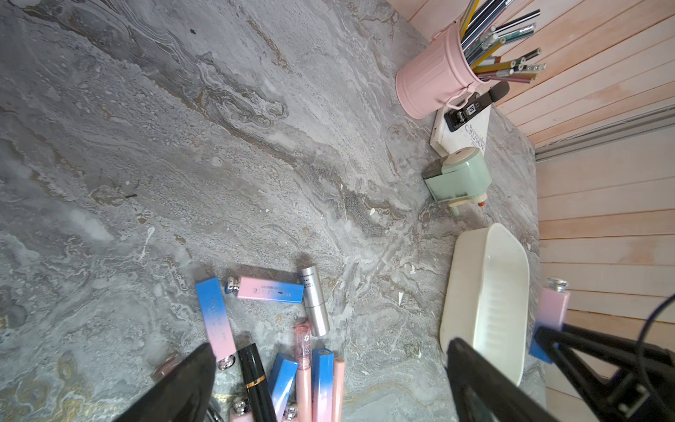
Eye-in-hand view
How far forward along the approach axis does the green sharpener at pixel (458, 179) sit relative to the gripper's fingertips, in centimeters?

28.7 cm

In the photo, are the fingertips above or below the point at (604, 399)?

above

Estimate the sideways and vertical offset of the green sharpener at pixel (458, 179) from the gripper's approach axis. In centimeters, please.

right 19.7 cm; down 3.0 cm

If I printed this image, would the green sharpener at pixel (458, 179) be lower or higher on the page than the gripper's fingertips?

higher

